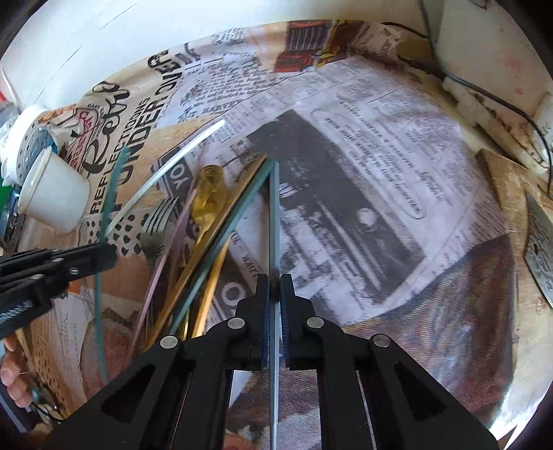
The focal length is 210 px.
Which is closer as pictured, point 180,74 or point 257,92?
point 257,92

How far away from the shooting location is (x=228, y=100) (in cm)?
20.4

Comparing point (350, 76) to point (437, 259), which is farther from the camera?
point (350, 76)

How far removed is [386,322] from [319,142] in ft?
0.47

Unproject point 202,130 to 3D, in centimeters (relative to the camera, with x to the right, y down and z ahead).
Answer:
(-7.0, -10.0, 19.3)

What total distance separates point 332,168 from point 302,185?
0.03 meters

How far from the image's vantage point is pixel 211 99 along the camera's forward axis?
21.3 cm

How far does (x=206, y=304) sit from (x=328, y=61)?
1.000 feet

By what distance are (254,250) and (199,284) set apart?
0.04m

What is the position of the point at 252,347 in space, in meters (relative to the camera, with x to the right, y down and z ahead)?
(-0.006, 0.042, 0.068)

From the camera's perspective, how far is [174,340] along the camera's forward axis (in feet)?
0.21

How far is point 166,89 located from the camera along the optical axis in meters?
0.26

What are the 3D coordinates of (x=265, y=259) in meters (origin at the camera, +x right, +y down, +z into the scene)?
(-0.003, 0.020, 0.137)

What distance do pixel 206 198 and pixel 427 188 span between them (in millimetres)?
167

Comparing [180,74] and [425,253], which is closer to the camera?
[425,253]

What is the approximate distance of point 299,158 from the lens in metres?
0.16

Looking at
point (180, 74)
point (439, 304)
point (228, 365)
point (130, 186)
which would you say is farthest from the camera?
point (180, 74)

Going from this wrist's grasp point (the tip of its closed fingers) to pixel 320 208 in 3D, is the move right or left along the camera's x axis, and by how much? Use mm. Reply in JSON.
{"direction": "right", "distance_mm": 33}

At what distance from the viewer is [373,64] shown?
200mm

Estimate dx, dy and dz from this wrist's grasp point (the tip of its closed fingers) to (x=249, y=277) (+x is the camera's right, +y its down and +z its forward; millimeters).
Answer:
(-14, -5, 6)

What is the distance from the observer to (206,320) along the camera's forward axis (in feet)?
0.42

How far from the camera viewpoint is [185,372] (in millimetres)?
61

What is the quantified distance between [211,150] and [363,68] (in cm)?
22.0

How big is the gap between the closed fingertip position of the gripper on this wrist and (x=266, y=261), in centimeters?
1.7

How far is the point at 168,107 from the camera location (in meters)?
0.23

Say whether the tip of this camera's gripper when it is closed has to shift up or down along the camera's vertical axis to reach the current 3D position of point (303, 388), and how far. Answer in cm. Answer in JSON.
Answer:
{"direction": "down", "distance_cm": 6.2}

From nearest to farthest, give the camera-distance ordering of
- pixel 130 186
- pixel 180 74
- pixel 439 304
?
pixel 439 304 → pixel 130 186 → pixel 180 74
